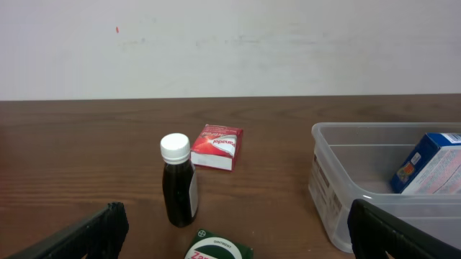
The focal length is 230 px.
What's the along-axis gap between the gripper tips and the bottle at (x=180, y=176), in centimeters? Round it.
13 cm
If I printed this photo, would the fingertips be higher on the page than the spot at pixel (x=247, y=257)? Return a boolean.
True
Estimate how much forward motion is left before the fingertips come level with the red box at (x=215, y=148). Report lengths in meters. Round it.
0.25 m
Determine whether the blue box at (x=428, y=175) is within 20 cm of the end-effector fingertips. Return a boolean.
False
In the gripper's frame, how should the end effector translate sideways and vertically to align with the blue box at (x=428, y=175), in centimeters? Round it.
Right by 24 cm, then down by 10 cm
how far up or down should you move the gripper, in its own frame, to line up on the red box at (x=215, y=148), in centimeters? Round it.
Down by 11 cm
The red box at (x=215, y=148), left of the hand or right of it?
Left
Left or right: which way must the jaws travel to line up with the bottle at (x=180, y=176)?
Left
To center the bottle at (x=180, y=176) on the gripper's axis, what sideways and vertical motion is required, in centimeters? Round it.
Left by 6 cm, then down by 8 cm
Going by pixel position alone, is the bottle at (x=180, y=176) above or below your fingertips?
Above
